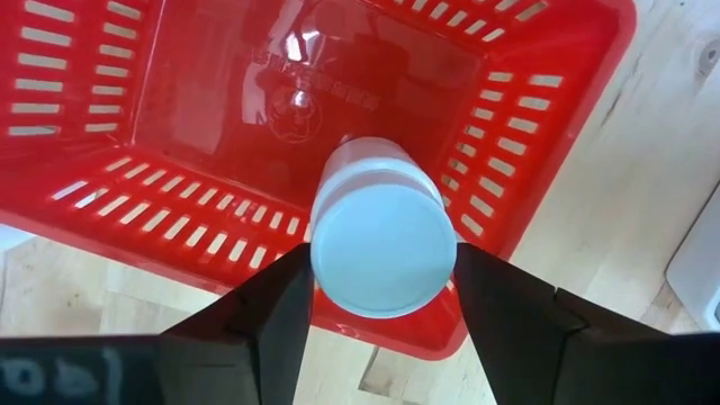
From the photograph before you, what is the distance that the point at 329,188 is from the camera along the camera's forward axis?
0.342ft

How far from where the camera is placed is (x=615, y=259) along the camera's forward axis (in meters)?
0.173

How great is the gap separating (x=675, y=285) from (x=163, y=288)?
240 millimetres

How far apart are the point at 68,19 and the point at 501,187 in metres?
0.140

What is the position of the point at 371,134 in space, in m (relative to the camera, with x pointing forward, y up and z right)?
(0.153, 0.028, 0.006)

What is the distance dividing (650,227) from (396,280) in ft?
0.489

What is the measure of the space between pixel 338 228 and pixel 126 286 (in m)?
0.137

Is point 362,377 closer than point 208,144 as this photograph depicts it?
No

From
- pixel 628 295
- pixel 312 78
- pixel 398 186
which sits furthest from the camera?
pixel 628 295

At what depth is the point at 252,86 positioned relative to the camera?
14.5cm

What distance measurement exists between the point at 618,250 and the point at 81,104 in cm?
22.9

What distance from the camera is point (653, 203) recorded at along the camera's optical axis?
16.5 centimetres

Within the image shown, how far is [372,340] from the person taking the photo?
4.85 inches

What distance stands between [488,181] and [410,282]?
0.052 m

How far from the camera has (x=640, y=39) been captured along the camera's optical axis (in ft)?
0.474

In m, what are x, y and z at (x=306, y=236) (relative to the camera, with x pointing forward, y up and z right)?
(0.157, -0.015, -0.022)

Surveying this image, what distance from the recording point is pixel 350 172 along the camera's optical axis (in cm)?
10.3

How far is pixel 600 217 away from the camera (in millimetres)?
167

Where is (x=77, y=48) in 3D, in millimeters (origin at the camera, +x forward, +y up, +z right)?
(114, 48, -88)

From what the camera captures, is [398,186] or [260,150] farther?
[260,150]

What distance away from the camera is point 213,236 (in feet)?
0.450

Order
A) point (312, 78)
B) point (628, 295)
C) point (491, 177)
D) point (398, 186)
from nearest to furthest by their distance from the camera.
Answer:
point (398, 186), point (491, 177), point (312, 78), point (628, 295)
